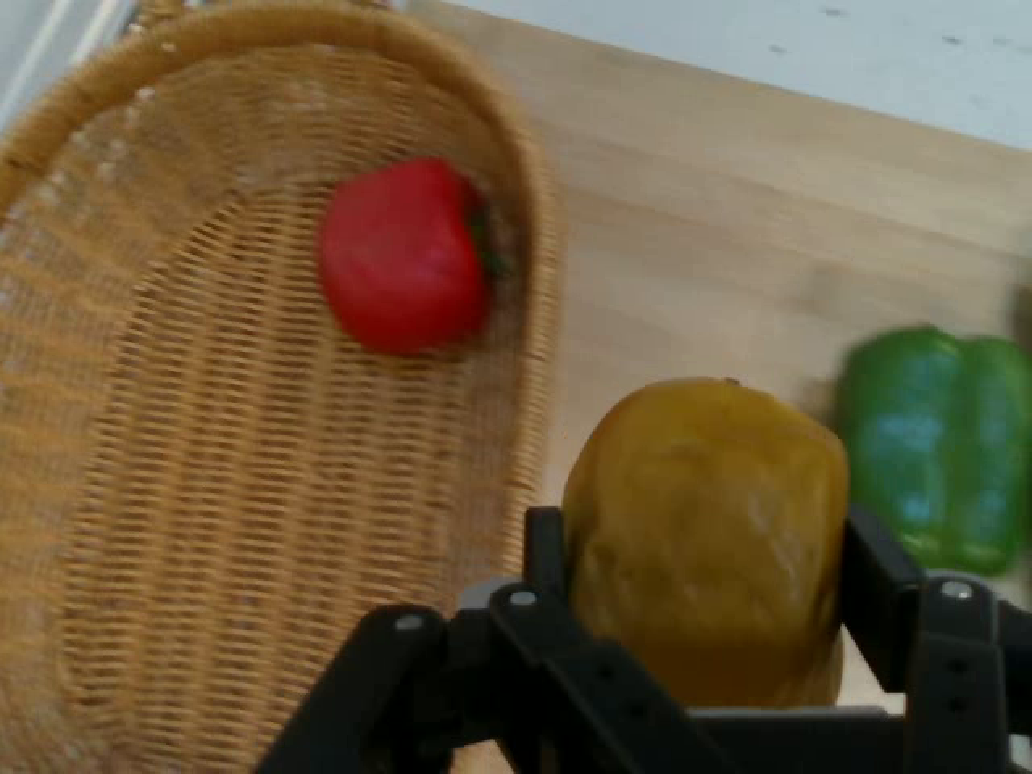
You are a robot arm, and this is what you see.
- Is it the yellow-orange bell pepper at pixel (x=707, y=524) or the red pepper at pixel (x=402, y=253) that's closer to the camera?
= yellow-orange bell pepper
- Which sits further from the lens, the green bell pepper at pixel (x=937, y=444) or the woven basket?
= woven basket
- How much distance lies between the woven basket at pixel (x=194, y=531) and the red pepper at pixel (x=402, y=253), point to point (centimeters)? Number only.
= 15.4
- How far should the jaws open to grab the red pepper at pixel (x=402, y=253) (centimeters)? Number only.
= 7.1
- What's the depth of the wooden cutting board in this frame (centimeters)? Number only.
= 40.0
